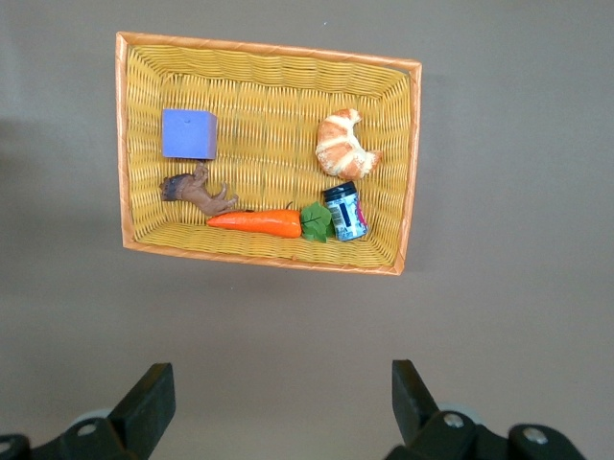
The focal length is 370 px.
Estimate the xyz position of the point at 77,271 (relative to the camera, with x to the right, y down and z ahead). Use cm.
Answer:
(-36.7, 6.4, 58.3)

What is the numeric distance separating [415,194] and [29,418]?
0.734m

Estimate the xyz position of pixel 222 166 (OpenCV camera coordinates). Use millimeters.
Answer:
(-130, -98, 554)

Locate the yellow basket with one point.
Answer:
[269,43]

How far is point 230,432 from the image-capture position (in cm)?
62.4

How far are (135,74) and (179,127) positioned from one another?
0.303ft

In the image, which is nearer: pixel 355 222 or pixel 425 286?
pixel 355 222

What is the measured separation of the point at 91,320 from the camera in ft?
1.950

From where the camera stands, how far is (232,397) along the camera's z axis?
61.4cm

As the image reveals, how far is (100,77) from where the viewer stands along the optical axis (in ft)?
1.765

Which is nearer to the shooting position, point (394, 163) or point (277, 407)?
point (394, 163)

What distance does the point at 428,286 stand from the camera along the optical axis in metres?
0.584

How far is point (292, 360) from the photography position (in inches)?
23.76

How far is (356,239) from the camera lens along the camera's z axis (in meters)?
0.562

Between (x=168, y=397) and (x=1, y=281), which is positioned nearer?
(x=168, y=397)

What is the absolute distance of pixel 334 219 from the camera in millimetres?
528

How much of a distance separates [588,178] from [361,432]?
542 mm

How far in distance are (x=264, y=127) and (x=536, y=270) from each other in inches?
18.74
